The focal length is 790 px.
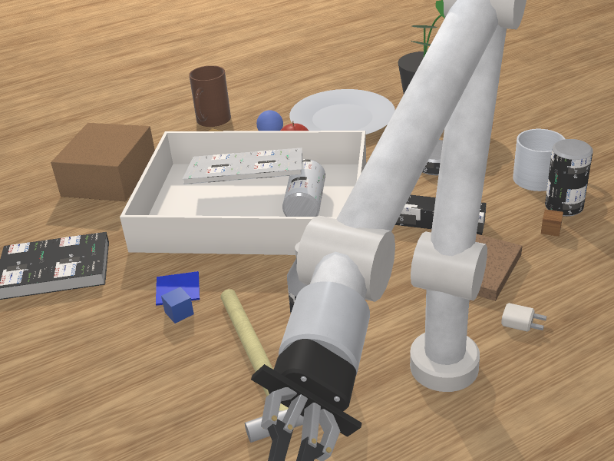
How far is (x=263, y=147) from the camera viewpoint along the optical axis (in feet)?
5.160

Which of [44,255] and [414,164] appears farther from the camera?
[44,255]

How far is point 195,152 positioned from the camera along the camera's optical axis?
1.597 metres

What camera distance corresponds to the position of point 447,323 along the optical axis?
1.026m

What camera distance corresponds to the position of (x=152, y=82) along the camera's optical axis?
6.425 feet

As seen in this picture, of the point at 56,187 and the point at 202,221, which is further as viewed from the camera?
the point at 56,187

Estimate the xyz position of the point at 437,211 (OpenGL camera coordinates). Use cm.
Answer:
(15.9, 2.3, -97.2)

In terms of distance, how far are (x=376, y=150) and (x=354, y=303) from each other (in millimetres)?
185

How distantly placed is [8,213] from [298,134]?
0.577 m

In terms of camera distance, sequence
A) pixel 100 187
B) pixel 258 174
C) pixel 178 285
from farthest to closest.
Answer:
1. pixel 100 187
2. pixel 258 174
3. pixel 178 285

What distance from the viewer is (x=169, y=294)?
1.229m

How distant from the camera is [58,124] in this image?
1803mm

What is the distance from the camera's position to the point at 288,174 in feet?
4.547

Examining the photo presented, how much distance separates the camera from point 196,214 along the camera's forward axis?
1.462 meters

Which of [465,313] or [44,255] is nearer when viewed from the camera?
[465,313]

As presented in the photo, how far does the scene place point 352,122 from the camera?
5.619ft

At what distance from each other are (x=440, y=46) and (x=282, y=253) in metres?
0.582

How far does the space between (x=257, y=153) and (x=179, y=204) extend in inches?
6.91

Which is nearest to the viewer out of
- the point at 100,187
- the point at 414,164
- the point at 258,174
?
the point at 414,164

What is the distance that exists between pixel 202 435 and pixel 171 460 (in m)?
0.053

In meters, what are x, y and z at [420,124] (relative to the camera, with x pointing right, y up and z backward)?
(0.117, 0.110, -0.818)

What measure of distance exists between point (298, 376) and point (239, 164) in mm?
829

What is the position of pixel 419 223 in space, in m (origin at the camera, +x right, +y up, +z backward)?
(0.196, 0.013, -1.381)
